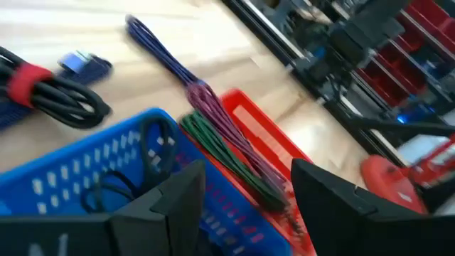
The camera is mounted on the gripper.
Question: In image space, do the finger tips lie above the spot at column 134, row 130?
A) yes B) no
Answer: B)

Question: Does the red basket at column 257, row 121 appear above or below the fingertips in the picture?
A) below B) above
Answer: B)

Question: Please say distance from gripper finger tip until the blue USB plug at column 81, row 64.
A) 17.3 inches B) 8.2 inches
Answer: B)

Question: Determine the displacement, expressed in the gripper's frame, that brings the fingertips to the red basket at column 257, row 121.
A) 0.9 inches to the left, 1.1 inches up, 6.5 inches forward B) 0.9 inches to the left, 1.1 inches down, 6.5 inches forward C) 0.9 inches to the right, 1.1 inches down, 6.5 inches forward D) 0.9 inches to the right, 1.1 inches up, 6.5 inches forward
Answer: C)

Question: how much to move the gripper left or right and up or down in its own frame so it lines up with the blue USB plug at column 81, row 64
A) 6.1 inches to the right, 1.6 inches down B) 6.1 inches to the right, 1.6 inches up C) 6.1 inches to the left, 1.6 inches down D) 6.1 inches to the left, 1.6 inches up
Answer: D)

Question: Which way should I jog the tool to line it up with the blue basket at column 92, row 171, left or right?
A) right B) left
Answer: B)

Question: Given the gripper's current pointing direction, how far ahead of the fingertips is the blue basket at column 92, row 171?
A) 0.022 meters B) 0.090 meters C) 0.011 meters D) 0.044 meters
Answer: D)

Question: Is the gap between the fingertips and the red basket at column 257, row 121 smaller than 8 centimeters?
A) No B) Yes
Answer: A)

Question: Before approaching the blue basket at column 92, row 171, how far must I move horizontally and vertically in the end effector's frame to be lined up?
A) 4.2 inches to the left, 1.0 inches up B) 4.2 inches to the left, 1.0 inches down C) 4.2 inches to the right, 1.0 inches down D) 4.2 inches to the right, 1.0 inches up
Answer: B)

